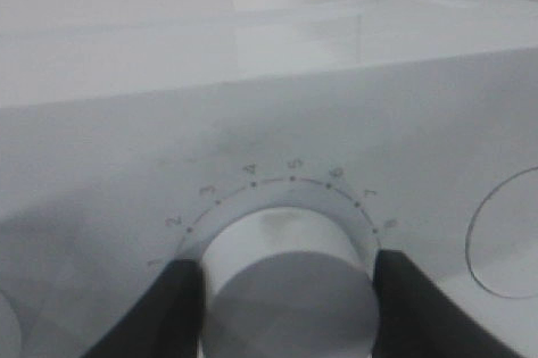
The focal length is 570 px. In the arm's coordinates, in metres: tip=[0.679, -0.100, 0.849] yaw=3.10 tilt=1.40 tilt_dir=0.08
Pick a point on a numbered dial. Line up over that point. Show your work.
Numbered dial: at (286, 325)
Where the gripper would land: (275, 299)
Error right in the picture ≈ 0.012 m
Error up in the picture ≈ 0.003 m
Picture right, in the arm's axes = (cos(yaw), sin(yaw)) = (cos(3.10), sin(3.10)) = (-0.999, 0.042)
Picture up, in the arm's axes = (-sin(yaw), cos(yaw)) = (-0.042, -0.999)
Move = error right × picture right + error up × picture up = 0.012 × (-0.999, 0.042) + 0.003 × (-0.042, -0.999) = (-0.012, -0.002) m
Goal = tip + move = (0.679, -0.100) + (-0.012, -0.002) = (0.667, -0.102) m
Length of the move = √((-0.012)² + (-0.002)²) = 0.012 m
Lined up to begin with (within 0.02 m)? 0.012 < 0.02, so yes
